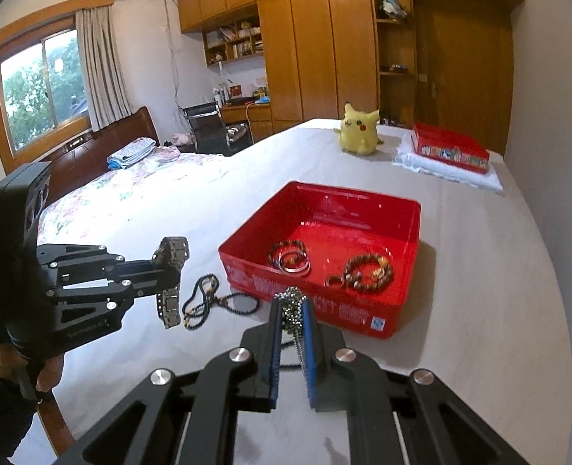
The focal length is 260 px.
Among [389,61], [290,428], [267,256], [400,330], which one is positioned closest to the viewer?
[290,428]

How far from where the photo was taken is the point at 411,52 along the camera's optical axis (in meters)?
1.619

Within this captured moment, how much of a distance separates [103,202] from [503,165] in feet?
7.988

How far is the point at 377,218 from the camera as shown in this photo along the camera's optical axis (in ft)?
1.431

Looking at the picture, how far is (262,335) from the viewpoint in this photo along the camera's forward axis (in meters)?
0.091

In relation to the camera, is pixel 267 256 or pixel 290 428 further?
pixel 267 256

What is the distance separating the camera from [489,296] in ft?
0.929

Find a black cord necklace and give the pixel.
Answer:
(208, 301)

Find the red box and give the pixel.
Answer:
(409, 239)

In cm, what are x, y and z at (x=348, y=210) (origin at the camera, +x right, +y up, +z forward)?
(11.6, 4.1, 46.0)

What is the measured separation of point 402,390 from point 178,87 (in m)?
3.481

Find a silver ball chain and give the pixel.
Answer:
(292, 301)

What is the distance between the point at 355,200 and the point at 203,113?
2338mm

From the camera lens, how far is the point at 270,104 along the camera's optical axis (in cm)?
240.6

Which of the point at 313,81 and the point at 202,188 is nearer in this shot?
the point at 202,188

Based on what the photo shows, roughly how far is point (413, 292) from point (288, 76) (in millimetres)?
2419

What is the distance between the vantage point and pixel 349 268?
0.362 metres

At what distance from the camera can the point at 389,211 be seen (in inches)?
16.42

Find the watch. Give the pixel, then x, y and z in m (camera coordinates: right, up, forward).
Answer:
(169,305), at (-0.102, -0.062, 0.199)

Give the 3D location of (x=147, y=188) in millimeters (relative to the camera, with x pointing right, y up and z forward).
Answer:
(-1034, 340, 1674)

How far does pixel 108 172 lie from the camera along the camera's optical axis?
1.976 meters

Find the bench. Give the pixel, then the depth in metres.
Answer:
(477,305), 0.277 metres
